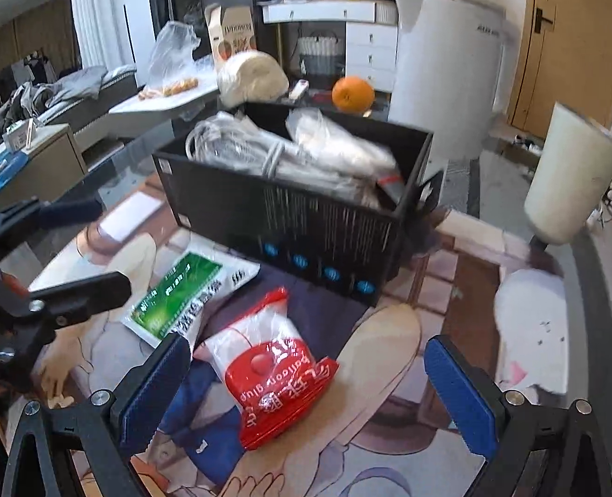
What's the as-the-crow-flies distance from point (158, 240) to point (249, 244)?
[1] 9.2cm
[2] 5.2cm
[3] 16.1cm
[1]
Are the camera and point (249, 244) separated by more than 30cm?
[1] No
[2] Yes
[1]
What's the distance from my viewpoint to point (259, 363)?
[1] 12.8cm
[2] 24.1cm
[1]
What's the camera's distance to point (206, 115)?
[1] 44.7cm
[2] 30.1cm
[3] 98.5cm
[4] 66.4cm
[1]
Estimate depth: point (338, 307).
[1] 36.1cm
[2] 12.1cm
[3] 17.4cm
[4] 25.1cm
[3]
